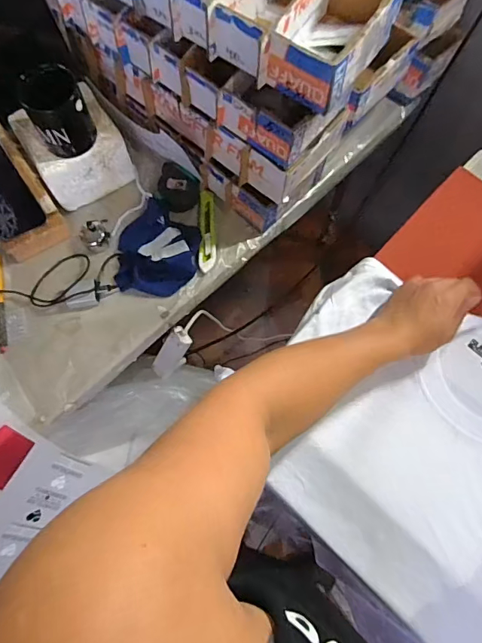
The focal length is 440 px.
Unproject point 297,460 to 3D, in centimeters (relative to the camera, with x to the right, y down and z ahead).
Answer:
(6.9, 16.9, 53.2)

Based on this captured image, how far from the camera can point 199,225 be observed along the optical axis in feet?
2.51

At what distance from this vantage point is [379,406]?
542 mm

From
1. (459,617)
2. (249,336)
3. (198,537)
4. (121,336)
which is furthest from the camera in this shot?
(249,336)

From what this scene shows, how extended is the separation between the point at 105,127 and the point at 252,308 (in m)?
0.94

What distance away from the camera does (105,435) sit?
30.68 inches

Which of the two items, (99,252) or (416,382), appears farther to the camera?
(99,252)

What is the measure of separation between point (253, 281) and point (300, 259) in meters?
0.19

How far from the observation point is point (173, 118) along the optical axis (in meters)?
0.71

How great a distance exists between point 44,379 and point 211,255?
33.6cm

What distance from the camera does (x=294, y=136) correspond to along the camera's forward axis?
1.867 feet

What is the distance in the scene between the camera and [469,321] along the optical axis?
0.58m

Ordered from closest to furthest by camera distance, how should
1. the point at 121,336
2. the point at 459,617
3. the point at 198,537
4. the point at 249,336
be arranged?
the point at 198,537
the point at 459,617
the point at 121,336
the point at 249,336

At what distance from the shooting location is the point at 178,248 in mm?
722

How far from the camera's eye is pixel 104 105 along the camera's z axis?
0.75 metres

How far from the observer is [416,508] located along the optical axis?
512 mm

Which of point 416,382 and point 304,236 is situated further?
point 304,236

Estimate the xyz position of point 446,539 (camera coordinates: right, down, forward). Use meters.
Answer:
(0.235, 0.249, 0.501)

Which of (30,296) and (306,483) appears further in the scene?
(30,296)

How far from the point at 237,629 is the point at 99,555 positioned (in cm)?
7.4

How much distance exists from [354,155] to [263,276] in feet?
2.52

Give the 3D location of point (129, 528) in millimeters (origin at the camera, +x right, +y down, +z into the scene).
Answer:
(-49, 91, 193)
